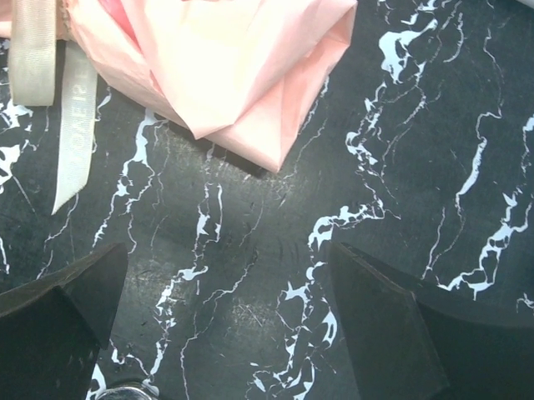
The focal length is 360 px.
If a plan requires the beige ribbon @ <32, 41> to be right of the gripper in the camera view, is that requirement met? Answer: No
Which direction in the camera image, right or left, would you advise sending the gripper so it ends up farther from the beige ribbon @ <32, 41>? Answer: Right
